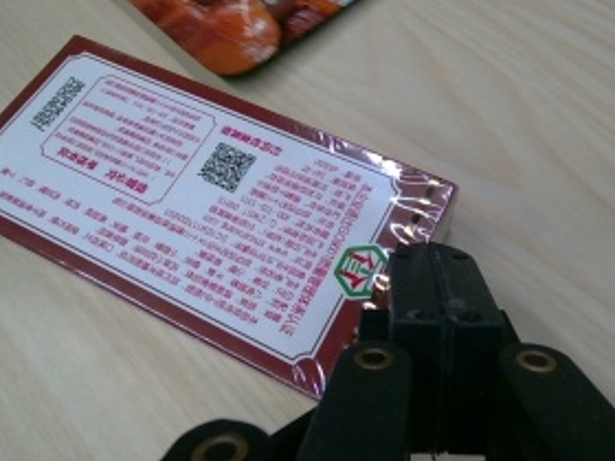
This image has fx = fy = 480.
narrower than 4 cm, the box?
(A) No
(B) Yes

(A) No

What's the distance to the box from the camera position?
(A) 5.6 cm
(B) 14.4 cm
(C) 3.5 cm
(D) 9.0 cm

(B) 14.4 cm

